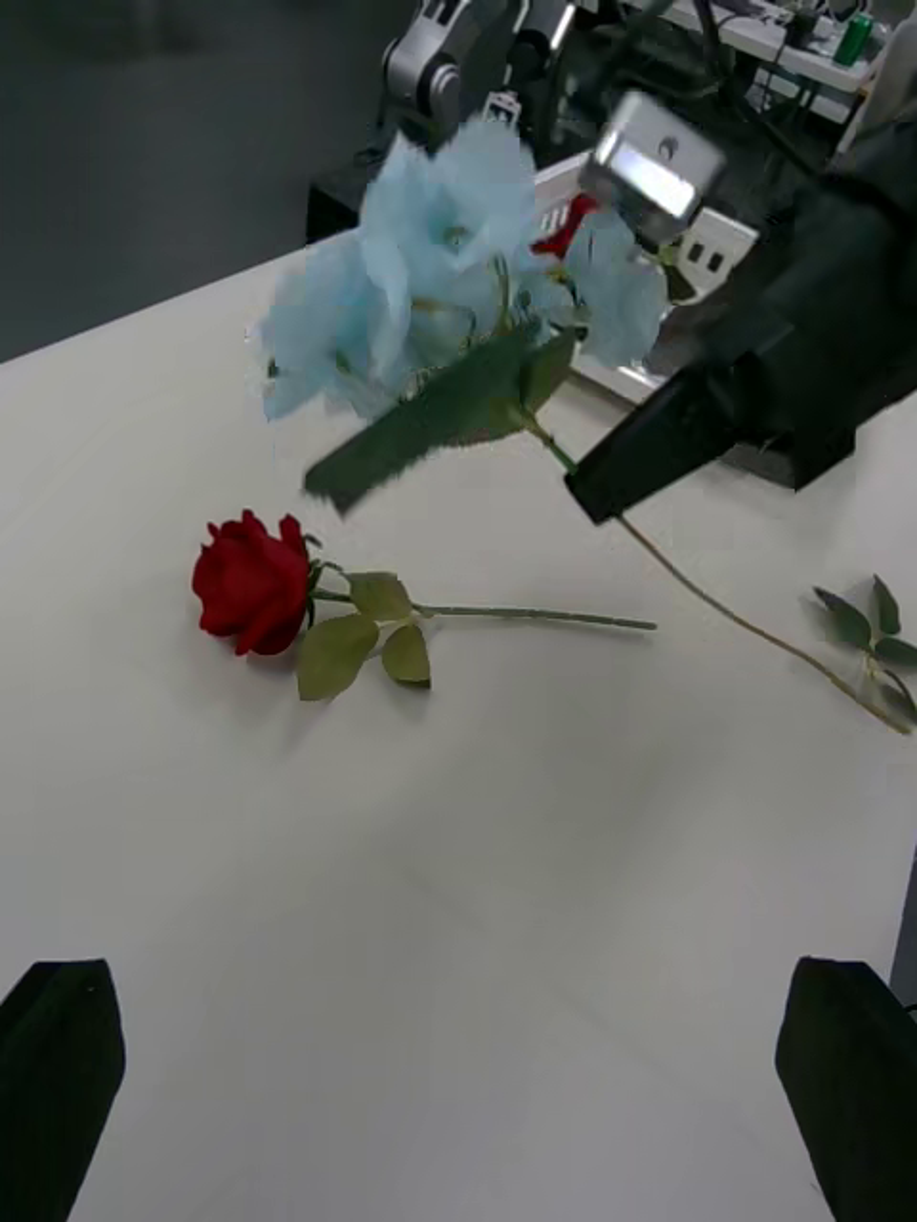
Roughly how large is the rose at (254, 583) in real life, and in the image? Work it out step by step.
Real span ≈ 7.8 cm
Opposite edges: (245, 655), (263, 524)
Span in pixels = √((263 − 245)² + (655 − 524)²) = 132 px
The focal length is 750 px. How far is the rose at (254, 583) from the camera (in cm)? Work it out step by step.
Distance from the camera = focal length × real span ÷ span in pixels = 750 × 7.8 ÷ 132 = 44.3 cm
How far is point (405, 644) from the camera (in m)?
0.472
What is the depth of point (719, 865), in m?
0.438
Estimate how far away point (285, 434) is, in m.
0.592
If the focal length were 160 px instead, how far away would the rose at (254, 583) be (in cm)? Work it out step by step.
Distance from the camera = focal length × real span ÷ span in pixels = 160 × 7.8 ÷ 132 = 9.5 cm
